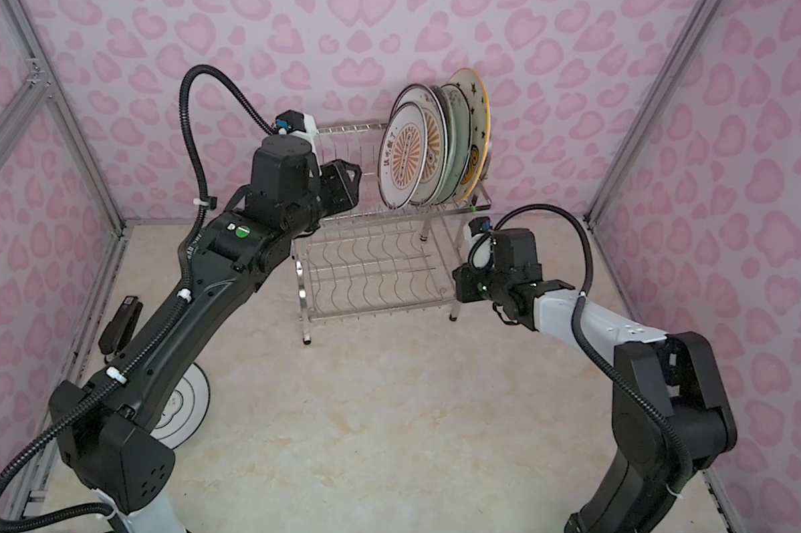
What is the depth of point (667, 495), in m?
0.533
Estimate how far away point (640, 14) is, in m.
0.891
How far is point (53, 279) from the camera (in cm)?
101.7
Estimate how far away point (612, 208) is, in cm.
120.2
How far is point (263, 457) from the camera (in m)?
0.871
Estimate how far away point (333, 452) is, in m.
0.875
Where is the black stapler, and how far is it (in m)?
(111, 341), 0.954 m
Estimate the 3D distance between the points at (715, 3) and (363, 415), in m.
0.932
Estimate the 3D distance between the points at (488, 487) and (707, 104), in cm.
78.8
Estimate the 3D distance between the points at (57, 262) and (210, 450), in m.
0.510
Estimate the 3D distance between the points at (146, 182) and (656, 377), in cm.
106.2
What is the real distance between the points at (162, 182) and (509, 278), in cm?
81.2
